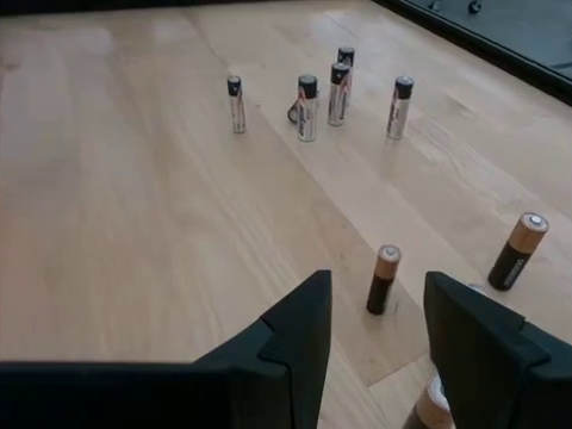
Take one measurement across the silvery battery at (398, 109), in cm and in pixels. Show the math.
True size ≈ 4.8 cm
Opposite edges: (393, 138), (405, 76)
Size in pixels = √((405 − 393)² + (138 − 76)²) = 63 px
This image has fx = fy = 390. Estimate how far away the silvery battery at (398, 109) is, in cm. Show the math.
Depth = focal length × true size / size in pixels = 390 × 4.8 / 63 = 29.7 cm
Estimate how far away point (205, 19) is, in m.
0.472
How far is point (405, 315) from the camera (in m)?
0.194
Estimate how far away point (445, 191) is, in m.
0.270
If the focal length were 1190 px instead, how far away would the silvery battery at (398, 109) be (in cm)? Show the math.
Depth = focal length × true size / size in pixels = 1190 × 4.8 / 63 = 90.7 cm
